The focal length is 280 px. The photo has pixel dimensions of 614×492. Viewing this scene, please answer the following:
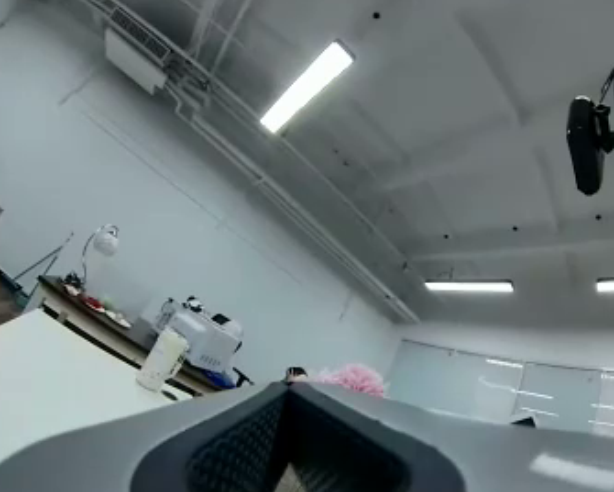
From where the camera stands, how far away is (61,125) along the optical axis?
8.145 feet

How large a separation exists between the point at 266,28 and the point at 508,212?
3.58 m

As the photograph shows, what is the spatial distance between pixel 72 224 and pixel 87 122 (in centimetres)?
129.9

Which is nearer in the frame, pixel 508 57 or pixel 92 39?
pixel 508 57

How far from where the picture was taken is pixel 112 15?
2.15m

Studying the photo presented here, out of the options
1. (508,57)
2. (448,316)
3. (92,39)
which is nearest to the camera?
(508,57)

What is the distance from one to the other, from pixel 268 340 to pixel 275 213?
181.6cm

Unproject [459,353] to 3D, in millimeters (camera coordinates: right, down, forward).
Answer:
(2506, 1750, 4101)

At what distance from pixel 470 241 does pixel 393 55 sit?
291.1 cm

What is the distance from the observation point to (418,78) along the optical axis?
2.36m

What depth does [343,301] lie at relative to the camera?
14.839 ft

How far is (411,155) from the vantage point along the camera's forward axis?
3.25 m

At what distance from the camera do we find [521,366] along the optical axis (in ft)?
10.77

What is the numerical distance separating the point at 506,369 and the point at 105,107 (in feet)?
21.47

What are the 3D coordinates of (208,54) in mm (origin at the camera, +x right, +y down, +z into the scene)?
(-1188, -2365, 2883)

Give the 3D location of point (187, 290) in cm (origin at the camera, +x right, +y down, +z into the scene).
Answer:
(-146.7, 55.8, 321.7)

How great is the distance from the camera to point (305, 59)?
267.3 centimetres

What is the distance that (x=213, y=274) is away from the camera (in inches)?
134.53

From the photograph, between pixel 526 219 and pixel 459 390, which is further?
pixel 459 390

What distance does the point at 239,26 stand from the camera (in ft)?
8.23

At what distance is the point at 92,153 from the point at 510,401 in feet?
20.61

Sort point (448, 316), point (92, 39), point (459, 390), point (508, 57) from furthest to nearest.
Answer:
point (448, 316)
point (459, 390)
point (92, 39)
point (508, 57)

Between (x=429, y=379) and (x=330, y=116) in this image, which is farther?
(x=429, y=379)
